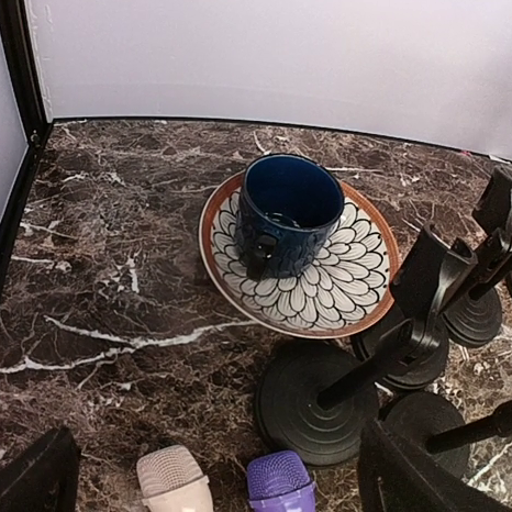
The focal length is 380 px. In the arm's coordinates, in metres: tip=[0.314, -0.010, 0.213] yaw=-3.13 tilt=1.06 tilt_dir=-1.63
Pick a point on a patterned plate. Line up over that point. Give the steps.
Patterned plate: pixel (340, 297)
Going straight down, the gripper lands at: (187, 474)
Error right in the image: about 0.146 m
Error up in the image: about 0.159 m
Image right, in the arm's axes = (cos(yaw), sin(yaw)) = (cos(-3.13), sin(-3.13)) = (-1.000, -0.012)
Image up, in the arm's axes = (-sin(yaw), cos(yaw)) = (0.012, -1.000)
Move = error right * image right + error up * image up = 0.146 * (-1.000, -0.012) + 0.159 * (0.012, -1.000) = (-0.144, -0.161) m
Target = tip + move = (0.314, -0.010) + (-0.144, -0.161) = (0.170, -0.171) m
Length of the move = sqrt((-0.144)^2 + (-0.161)^2) = 0.216 m
Already lined up (within 0.02 m)? 0.216 >= 0.02, so no
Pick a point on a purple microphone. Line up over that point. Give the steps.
Purple microphone: pixel (280, 485)
Going straight down, the gripper lands at: (187, 474)
Error right in the image: about 0.063 m
Error up in the image: about -0.010 m
Image right, in the arm's axes = (cos(yaw), sin(yaw)) = (cos(-3.13), sin(-3.13)) = (-1.000, -0.012)
Image up, in the arm's axes = (-sin(yaw), cos(yaw)) = (0.012, -1.000)
Move = error right * image right + error up * image up = 0.063 * (-1.000, -0.012) + (-0.010) * (0.012, -1.000) = (-0.063, 0.009) m
Target = tip + move = (0.314, -0.010) + (-0.063, 0.009) = (0.251, -0.001) m
Length of the move = sqrt((-0.063)^2 + 0.009^2) = 0.064 m
Already lined up (within 0.02 m)? 0.064 >= 0.02, so no
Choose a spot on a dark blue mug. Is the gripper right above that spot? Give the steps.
Dark blue mug: pixel (290, 203)
Going straight down, the gripper lands at: (187, 474)
Error right in the image: about 0.095 m
Error up in the image: about 0.241 m
Image right, in the arm's axes = (cos(yaw), sin(yaw)) = (cos(-3.13), sin(-3.13)) = (-1.000, -0.012)
Image up, in the arm's axes = (-sin(yaw), cos(yaw)) = (0.012, -1.000)
Move = error right * image right + error up * image up = 0.095 * (-1.000, -0.012) + 0.241 * (0.012, -1.000) = (-0.092, -0.242) m
Target = tip + move = (0.314, -0.010) + (-0.092, -0.242) = (0.222, -0.252) m
Length of the move = sqrt((-0.092)^2 + (-0.242)^2) = 0.259 m
Lined up (within 0.02 m)? 0.259 >= 0.02, so no
